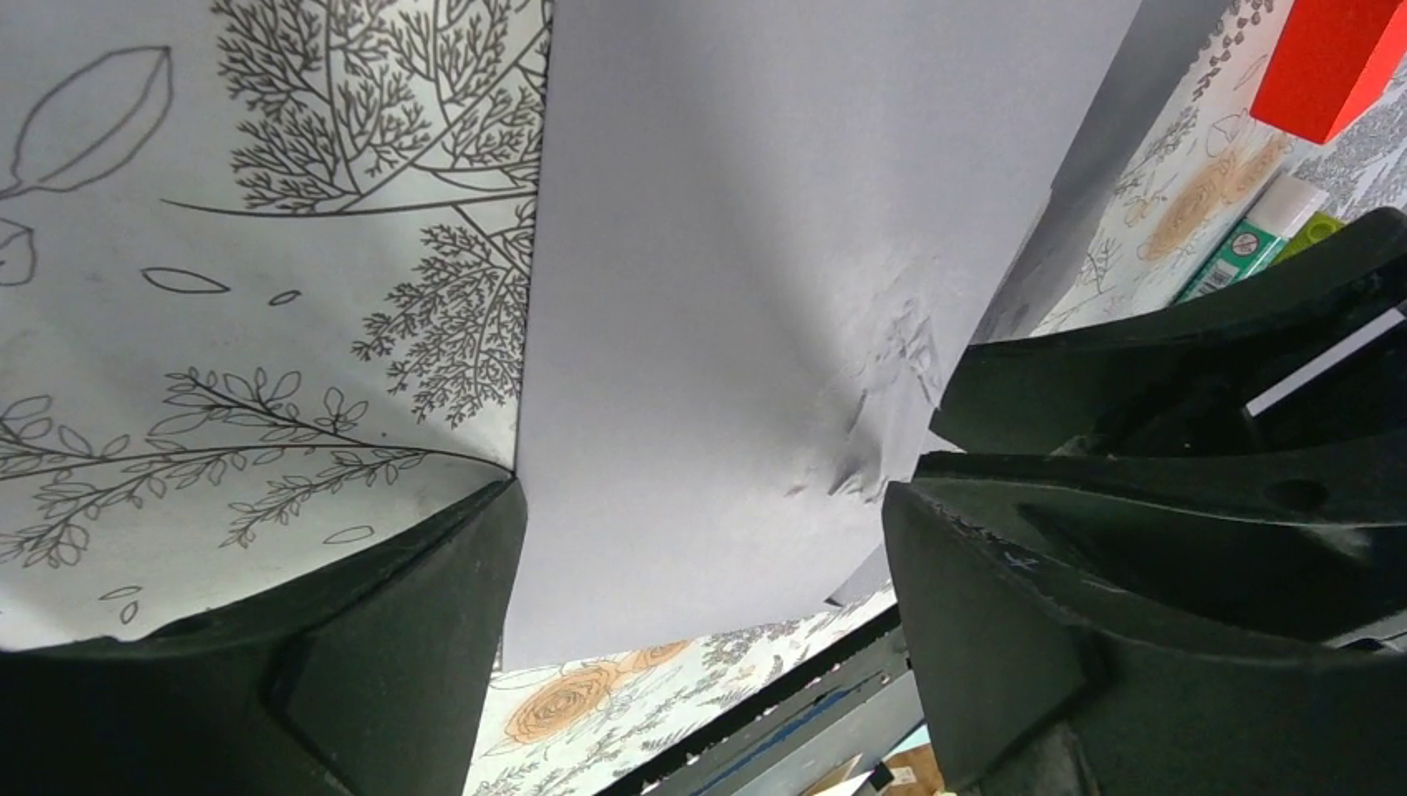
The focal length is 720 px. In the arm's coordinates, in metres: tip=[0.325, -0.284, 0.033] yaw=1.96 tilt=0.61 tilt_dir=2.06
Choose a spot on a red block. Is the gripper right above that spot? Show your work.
Red block: at (1341, 48)
Going straight down, the gripper lands at: (643, 431)
Error right in the picture ≈ 0.225 m
Error up in the picture ≈ 0.044 m
Picture right, in the arm's axes = (cos(yaw), sin(yaw)) = (cos(1.96), sin(1.96)) = (-0.379, 0.925)
Picture up, in the arm's axes = (-sin(yaw), cos(yaw)) = (-0.925, -0.379)
Move = error right × picture right + error up × picture up = 0.225 × (-0.379, 0.925) + 0.044 × (-0.925, -0.379) = (-0.126, 0.191) m
Target = tip + move = (0.325, -0.284) + (-0.126, 0.191) = (0.199, -0.093) m
Distance to move = √((-0.126)² + 0.191²) = 0.229 m
Lined up (within 0.02 m)? 0.229 ≥ 0.02, so no
